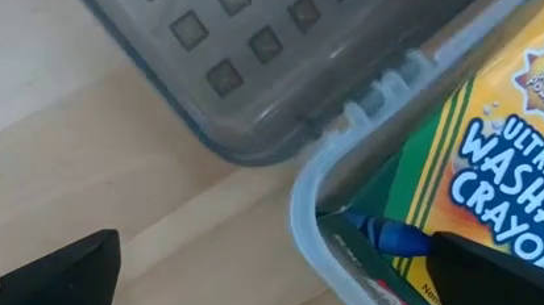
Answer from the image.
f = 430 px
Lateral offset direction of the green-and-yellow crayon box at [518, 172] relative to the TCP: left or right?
The green-and-yellow crayon box at [518, 172]? right.
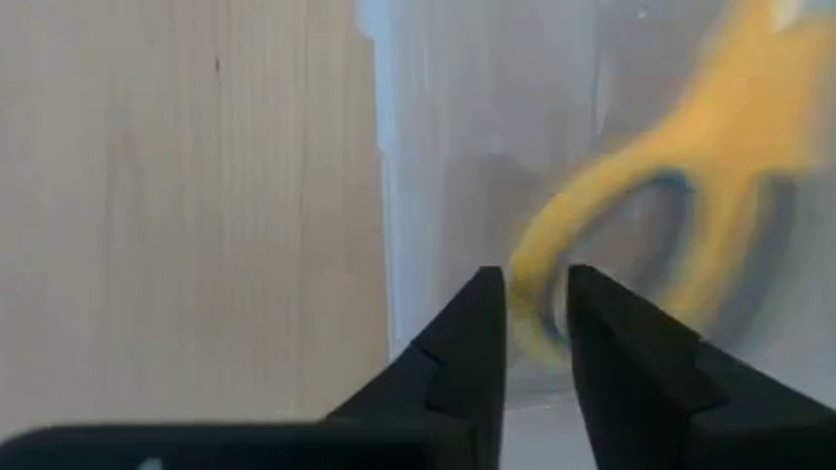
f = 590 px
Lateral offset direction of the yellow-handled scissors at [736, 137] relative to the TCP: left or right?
The yellow-handled scissors at [736, 137]? right.
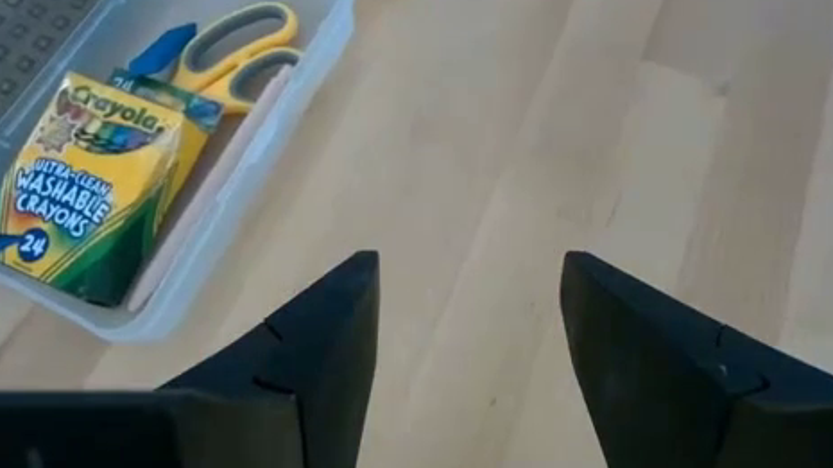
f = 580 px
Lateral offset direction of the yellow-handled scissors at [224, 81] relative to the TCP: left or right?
The yellow-handled scissors at [224, 81]? left.
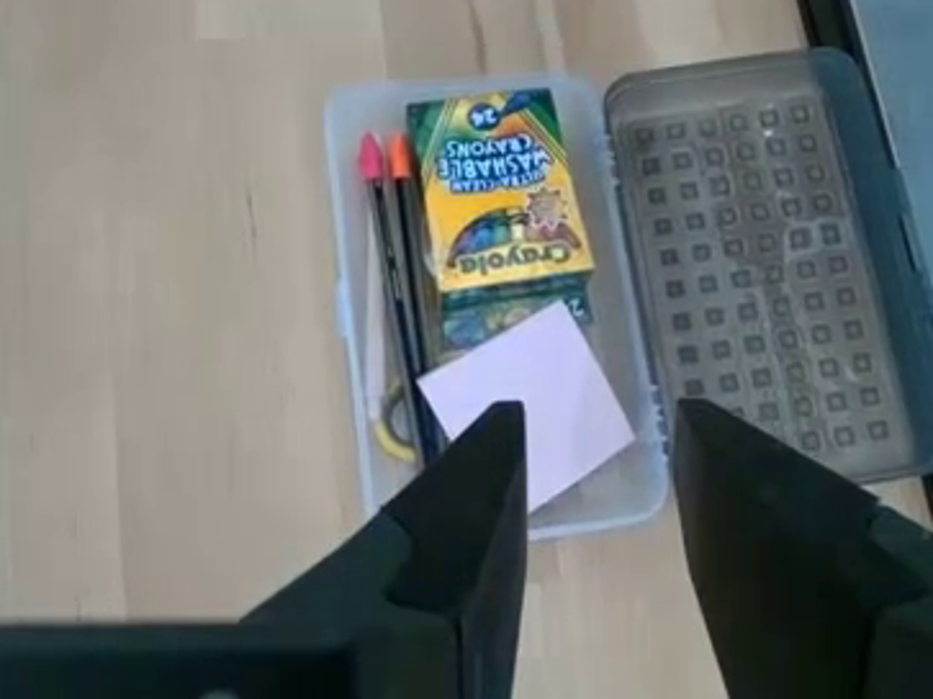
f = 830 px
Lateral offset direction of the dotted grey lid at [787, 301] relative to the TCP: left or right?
The dotted grey lid at [787, 301]? right.
